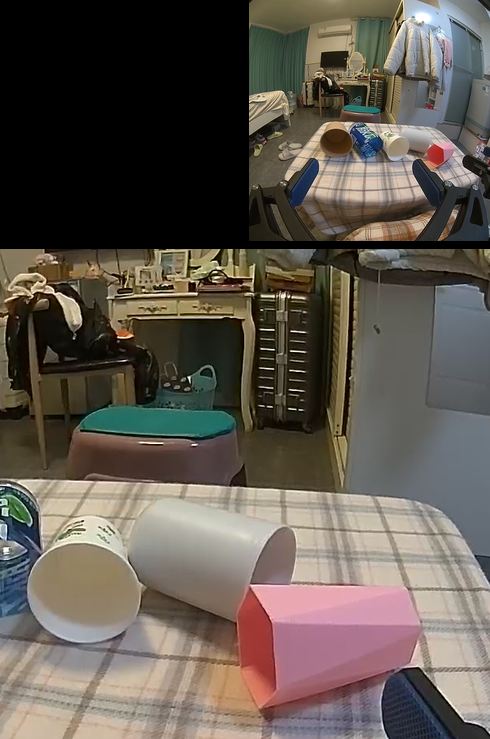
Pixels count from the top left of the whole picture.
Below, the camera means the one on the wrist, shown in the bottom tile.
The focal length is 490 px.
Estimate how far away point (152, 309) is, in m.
2.305
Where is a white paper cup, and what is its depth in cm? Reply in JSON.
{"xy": [85, 580], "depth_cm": 29.9}
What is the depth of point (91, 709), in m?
0.261
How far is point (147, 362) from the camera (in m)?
1.851
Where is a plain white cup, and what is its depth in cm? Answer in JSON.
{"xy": [210, 554], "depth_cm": 30.2}
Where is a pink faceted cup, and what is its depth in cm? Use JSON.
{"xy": [329, 644], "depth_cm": 23.7}
